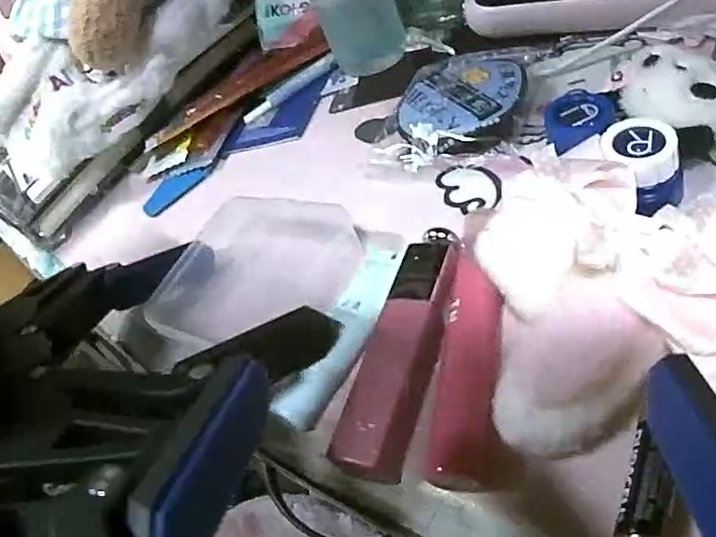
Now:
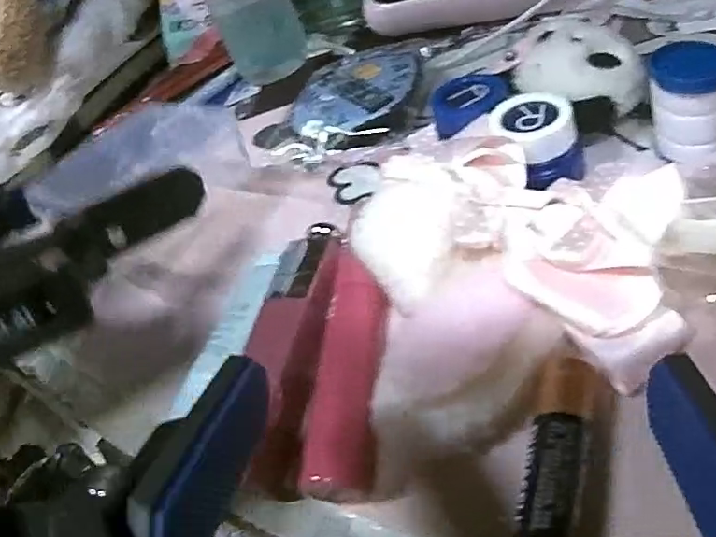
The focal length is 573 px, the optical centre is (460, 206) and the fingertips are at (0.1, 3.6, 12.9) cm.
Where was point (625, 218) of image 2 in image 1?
out of view
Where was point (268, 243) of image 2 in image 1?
[378, 240]
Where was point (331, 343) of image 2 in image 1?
[453, 344]
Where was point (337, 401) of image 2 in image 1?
[459, 397]
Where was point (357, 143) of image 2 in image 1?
[467, 148]
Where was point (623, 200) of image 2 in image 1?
out of view
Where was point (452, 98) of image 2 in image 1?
[564, 115]
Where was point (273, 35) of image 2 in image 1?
[374, 29]
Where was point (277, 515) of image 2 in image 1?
[394, 498]
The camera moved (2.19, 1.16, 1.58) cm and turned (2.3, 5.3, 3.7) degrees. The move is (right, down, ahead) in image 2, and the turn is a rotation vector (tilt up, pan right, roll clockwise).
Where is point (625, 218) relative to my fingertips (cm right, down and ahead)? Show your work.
Match in image 1: out of view, so can't triangulate
Depth by eye ≈ 15.7 cm
Right of the camera ≈ 4.7 cm
Down from the camera ≈ 0.3 cm
Offset = (right, down, depth) − fingertips = (4.7, 0.3, 15.7) − (0.1, 3.6, 12.9) = (4.6, -3.3, 2.8) cm
Would closing now pinch that exact spot? no
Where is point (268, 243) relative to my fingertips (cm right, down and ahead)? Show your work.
Match in image 1: (378, 240)
Lens distortion: too large to triangulate
Depth by eye ≈ 22.5 cm
Right of the camera ≈ -7.8 cm
Down from the camera ≈ 1.5 cm
Offset = (right, down, depth) − fingertips = (-7.8, 1.5, 22.5) − (0.1, 3.6, 12.9) = (-7.9, -2.1, 9.6) cm
Would closing now pinch that exact spot? no
